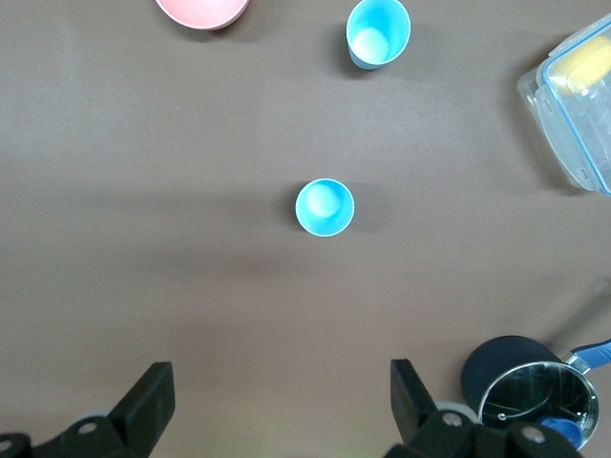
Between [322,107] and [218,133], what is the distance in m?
0.159

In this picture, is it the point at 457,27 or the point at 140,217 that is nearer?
the point at 457,27

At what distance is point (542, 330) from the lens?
0.597 meters

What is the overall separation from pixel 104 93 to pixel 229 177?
22.1cm

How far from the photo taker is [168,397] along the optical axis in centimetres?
14.6

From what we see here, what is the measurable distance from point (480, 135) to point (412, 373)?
497 millimetres

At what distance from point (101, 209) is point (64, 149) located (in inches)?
4.14

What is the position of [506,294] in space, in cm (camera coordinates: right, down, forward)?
(31.7, 10.2, 58.7)

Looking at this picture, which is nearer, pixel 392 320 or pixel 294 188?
pixel 294 188

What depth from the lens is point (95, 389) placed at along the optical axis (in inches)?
25.47

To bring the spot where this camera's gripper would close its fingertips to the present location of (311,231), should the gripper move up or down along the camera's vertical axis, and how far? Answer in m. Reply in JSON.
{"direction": "up", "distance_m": 0.058}

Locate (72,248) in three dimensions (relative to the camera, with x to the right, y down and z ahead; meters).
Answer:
(-0.382, 0.029, 0.594)

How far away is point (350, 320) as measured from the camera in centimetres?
60.4

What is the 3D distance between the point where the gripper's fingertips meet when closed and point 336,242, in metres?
0.421

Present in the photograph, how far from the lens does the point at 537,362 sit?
0.522 metres

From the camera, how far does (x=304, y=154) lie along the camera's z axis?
55.3 cm

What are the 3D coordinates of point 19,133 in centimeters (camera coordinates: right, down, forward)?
(-44.1, -14.9, 55.9)

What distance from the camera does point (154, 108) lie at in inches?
21.49

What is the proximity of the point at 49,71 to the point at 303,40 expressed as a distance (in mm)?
377

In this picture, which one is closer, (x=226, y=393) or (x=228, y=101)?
(x=228, y=101)

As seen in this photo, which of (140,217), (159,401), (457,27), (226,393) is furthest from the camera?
(226,393)

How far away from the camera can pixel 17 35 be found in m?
0.531

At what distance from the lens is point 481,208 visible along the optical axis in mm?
560

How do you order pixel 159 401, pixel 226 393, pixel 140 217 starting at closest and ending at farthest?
1. pixel 159 401
2. pixel 140 217
3. pixel 226 393

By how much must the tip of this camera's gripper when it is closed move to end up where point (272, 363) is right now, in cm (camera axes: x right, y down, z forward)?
(-4.9, 16.5, 46.0)

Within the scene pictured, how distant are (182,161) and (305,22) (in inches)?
10.56

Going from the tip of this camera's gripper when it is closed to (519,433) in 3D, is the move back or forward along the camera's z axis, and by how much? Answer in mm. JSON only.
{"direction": "back", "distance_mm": 68}
